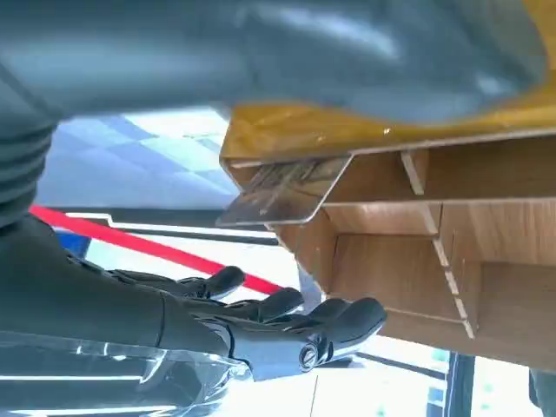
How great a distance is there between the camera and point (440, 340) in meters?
0.236

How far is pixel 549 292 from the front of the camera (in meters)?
0.210

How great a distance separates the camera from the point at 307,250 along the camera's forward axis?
257mm

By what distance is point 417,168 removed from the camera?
0.149 meters

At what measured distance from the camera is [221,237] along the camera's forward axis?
3.781 meters

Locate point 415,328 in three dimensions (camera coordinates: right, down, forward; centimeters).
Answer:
(9.1, 8.0, 24.6)

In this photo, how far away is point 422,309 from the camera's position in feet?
0.749

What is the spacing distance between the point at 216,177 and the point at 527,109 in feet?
9.397

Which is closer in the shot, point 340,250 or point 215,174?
point 340,250

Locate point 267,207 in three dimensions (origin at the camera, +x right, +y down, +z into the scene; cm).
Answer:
(-0.4, -0.1, 15.3)

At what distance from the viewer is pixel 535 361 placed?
0.202 m

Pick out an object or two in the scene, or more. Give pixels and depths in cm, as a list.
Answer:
- wooden divided box (525, 253): 21.6 cm
- card (286, 192): 15.5 cm

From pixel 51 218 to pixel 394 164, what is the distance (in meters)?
0.775

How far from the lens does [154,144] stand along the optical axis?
8.561 feet

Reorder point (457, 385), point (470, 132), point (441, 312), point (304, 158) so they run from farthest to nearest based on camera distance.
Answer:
point (457, 385) > point (441, 312) > point (304, 158) > point (470, 132)

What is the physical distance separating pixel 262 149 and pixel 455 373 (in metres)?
3.299

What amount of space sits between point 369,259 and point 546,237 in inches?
4.13

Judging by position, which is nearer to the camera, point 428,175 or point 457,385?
point 428,175
